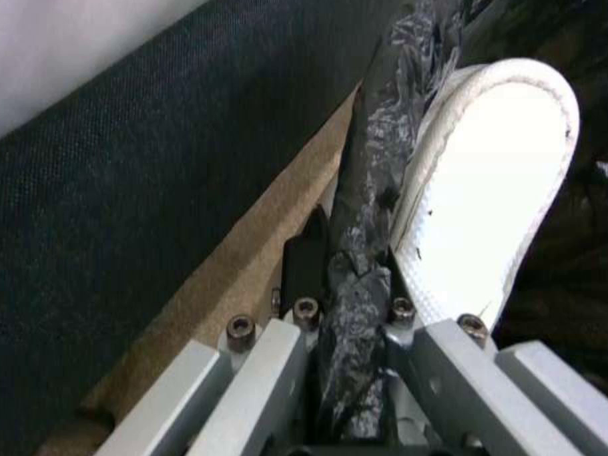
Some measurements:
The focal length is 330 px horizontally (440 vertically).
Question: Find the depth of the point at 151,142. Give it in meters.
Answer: About 0.127m.

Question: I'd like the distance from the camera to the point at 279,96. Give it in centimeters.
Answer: About 18.9cm.

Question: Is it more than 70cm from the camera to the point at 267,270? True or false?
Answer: False.

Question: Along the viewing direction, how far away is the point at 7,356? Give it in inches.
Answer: About 4.9in.

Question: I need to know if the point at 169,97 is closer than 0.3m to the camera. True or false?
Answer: True.

